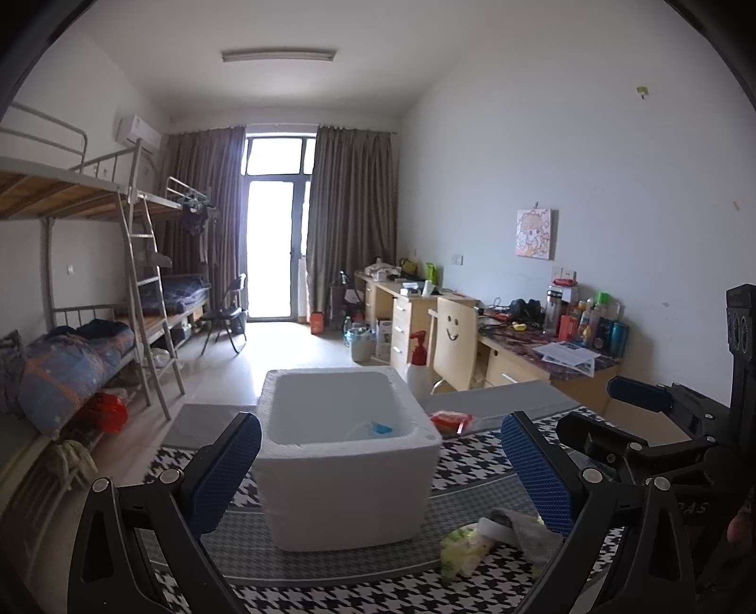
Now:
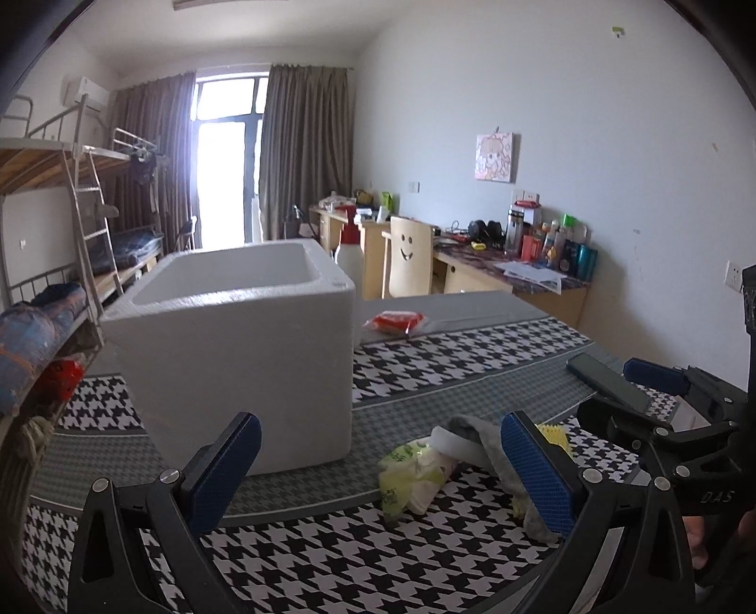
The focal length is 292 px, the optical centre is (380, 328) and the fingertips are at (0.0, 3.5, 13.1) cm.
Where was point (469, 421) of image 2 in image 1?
[506, 513]
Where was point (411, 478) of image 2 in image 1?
[463, 553]
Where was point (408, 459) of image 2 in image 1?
[462, 540]
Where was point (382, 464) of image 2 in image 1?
[443, 544]
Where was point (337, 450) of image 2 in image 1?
[409, 533]
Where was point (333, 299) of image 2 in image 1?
[427, 449]
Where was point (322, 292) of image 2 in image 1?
[421, 446]
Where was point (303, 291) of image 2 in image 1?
[407, 445]
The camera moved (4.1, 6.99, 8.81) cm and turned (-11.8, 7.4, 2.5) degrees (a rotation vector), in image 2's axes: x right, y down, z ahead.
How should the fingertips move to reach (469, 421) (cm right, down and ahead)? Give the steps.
Same point in image 1: (506, 513)
Lens distortion: too large to triangulate
Depth by eye: about 23.8 cm
Right of the camera: about 7.8 cm
Down from the camera: about 8.1 cm
From the fingertips = (right, down, depth) - fingertips = (7.8, 8.1, 23.8) - (0.0, 3.5, 13.1) = (7.8, 4.6, 10.7) cm
Between the fingers? no
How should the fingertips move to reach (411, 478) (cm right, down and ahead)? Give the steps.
Same point in image 1: (463, 553)
Lens distortion: too large to triangulate
Depth by eye: about 20.0 cm
Right of the camera: about 2.3 cm
Down from the camera: about 11.4 cm
From the fingertips = (right, down, depth) - fingertips = (2.3, 11.4, 20.0) - (0.0, 3.5, 13.1) = (2.3, 7.9, 6.9) cm
Between the fingers? no
